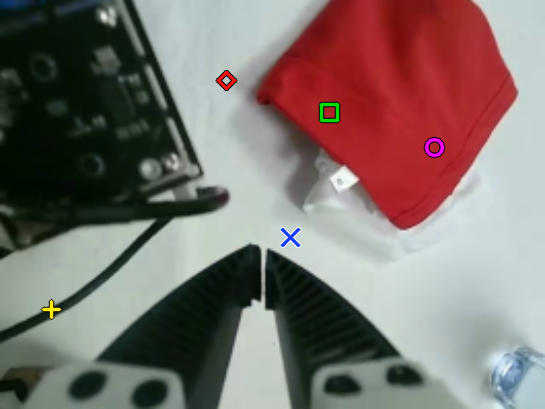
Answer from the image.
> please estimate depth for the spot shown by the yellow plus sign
about 26.0 cm
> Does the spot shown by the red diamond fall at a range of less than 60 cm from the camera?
yes
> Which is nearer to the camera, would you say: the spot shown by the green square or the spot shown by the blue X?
the spot shown by the green square
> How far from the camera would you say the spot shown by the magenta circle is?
about 26.2 cm
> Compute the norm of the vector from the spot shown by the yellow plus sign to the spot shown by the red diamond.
about 19.7 cm
